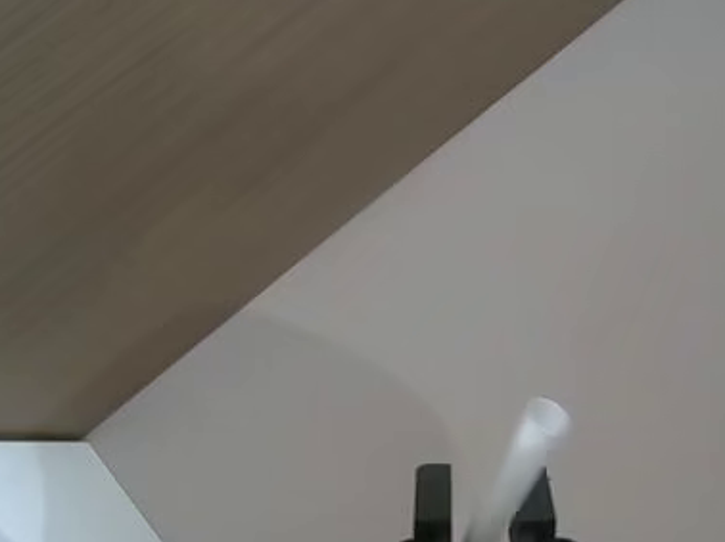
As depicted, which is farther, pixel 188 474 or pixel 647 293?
pixel 188 474

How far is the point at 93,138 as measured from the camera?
392mm

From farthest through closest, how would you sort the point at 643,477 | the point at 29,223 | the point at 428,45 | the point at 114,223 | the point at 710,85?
the point at 710,85
the point at 643,477
the point at 428,45
the point at 114,223
the point at 29,223

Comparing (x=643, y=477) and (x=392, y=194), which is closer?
(x=643, y=477)

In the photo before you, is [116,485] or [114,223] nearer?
[114,223]

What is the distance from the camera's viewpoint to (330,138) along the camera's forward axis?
0.567 metres

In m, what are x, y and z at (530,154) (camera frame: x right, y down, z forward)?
(0.159, -0.110, 0.708)

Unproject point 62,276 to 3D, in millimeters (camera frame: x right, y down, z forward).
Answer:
(-178, 5, 477)

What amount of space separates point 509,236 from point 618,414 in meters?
0.191

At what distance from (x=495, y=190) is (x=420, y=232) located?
81mm

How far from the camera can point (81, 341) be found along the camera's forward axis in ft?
1.853

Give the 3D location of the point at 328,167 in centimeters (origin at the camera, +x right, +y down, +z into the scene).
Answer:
(-2.4, -8.0, 60.4)

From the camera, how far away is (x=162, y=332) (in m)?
0.651

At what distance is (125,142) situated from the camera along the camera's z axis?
1.352ft

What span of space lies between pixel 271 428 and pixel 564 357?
0.278 meters

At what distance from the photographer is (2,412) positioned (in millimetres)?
573

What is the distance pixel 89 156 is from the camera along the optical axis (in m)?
0.402

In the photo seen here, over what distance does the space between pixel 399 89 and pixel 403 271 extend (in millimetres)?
193

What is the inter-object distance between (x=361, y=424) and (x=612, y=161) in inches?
13.28

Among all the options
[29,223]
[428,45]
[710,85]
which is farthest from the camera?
[710,85]

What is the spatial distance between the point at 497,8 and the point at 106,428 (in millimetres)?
509

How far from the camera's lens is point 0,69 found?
321mm

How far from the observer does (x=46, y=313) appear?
49.9 centimetres
